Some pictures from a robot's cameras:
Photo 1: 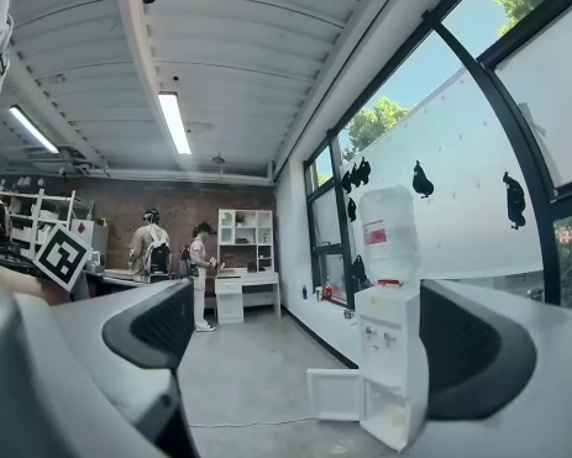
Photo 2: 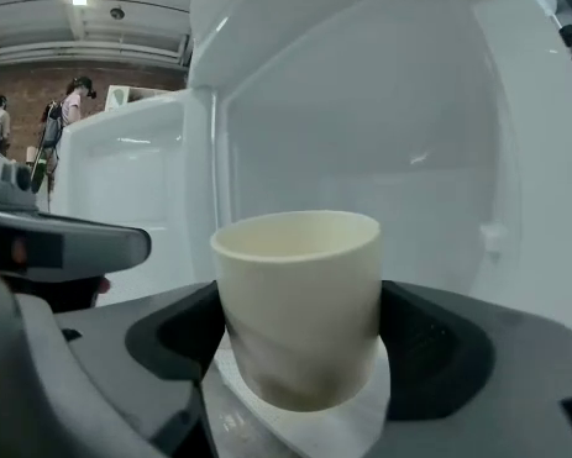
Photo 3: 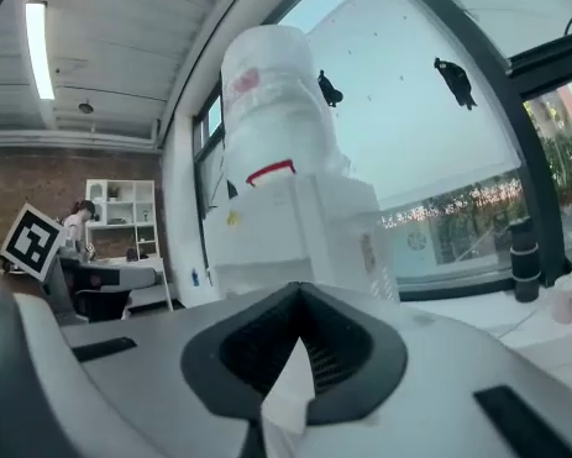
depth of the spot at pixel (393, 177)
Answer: 0.68 meters
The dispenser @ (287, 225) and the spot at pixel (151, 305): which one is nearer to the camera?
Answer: The dispenser @ (287, 225)
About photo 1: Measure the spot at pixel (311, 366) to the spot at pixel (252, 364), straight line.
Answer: 0.58 meters
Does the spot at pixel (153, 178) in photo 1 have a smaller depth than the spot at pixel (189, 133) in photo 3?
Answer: No
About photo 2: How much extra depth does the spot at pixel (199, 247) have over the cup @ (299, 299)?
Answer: 0.16 meters
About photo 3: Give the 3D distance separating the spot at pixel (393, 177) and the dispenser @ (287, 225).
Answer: 0.67 meters
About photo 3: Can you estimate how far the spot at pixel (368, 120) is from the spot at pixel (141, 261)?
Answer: 3.22 meters
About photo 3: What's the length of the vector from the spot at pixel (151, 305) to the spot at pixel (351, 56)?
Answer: 3.80 meters
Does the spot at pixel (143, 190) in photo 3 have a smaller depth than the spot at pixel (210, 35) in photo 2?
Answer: No
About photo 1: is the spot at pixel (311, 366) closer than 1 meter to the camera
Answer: No
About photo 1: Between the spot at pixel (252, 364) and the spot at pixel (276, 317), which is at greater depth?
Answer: The spot at pixel (276, 317)
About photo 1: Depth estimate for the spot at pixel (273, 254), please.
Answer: 3.76 meters
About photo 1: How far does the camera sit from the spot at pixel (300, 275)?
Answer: 2.92 meters
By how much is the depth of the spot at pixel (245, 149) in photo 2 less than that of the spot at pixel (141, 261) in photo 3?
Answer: 2.23 meters
